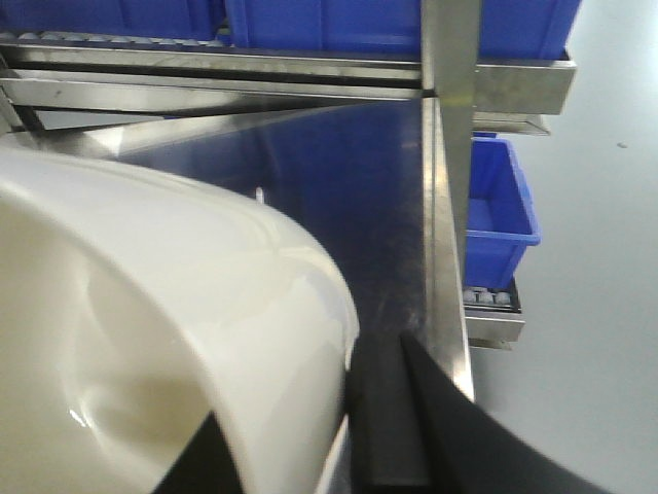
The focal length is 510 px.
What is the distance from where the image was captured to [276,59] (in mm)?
646

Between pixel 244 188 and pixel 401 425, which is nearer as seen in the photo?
pixel 401 425

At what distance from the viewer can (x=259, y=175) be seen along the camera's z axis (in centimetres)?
54.0

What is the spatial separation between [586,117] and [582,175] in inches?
13.93

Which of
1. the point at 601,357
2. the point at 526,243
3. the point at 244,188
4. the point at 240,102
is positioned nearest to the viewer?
the point at 244,188

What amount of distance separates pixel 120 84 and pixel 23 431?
56.5cm

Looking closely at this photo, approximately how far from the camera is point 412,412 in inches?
3.46

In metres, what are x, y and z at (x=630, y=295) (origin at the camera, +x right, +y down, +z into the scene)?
(0.749, 0.169, 1.298)

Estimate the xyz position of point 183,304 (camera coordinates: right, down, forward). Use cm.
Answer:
(-2.2, 1.1, 7.7)

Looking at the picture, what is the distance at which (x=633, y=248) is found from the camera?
140.9cm

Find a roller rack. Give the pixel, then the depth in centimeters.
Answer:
(492, 298), 108.4 centimeters

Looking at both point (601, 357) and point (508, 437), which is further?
point (601, 357)

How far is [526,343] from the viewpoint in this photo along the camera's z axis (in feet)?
4.01

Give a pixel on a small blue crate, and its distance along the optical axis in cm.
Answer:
[499,206], 122.8 cm

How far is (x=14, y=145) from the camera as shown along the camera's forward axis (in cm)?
65.3

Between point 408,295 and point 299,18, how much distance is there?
1.332 ft

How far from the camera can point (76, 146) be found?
0.63 m

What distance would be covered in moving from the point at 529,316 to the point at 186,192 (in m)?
1.30

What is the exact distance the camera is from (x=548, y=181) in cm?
164.5
